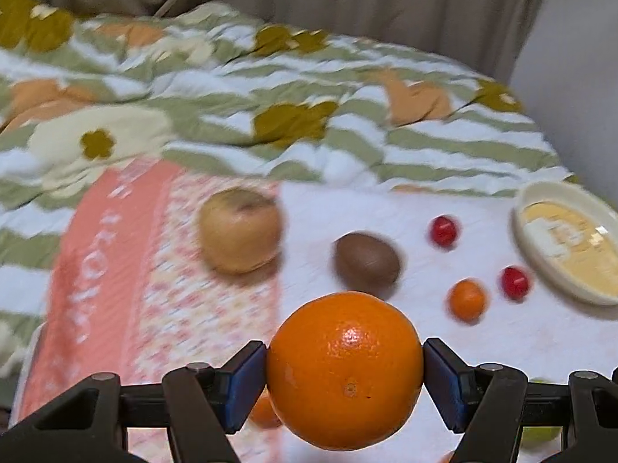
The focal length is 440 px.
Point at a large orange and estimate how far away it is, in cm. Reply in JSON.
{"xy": [345, 361], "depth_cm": 12.7}
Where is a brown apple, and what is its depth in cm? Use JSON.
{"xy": [238, 222], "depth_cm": 31.9}
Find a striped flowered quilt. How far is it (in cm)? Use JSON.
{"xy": [212, 89], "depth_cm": 85.8}
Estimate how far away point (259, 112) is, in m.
0.849
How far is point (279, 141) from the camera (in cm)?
80.6
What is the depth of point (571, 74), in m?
1.134
